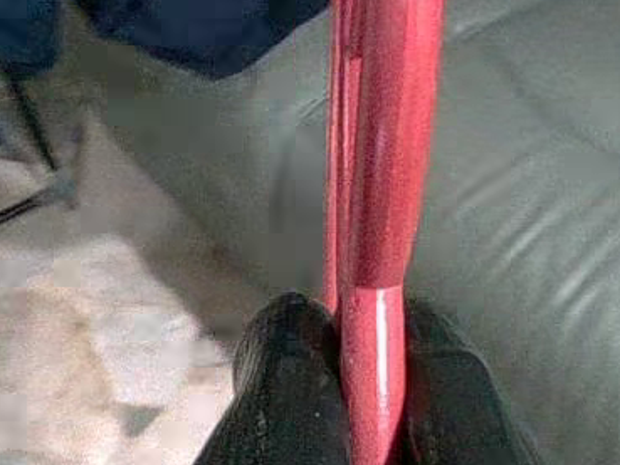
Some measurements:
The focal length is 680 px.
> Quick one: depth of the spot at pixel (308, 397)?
It's roughly 6.5 cm from the lens.
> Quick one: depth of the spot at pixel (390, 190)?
It's roughly 6.3 cm from the lens.
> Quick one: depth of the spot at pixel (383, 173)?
It's roughly 6.3 cm from the lens.
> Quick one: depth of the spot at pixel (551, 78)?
It's roughly 59.6 cm from the lens.
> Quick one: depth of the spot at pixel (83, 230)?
It's roughly 95.5 cm from the lens.
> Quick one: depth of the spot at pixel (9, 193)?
It's roughly 95.7 cm from the lens.
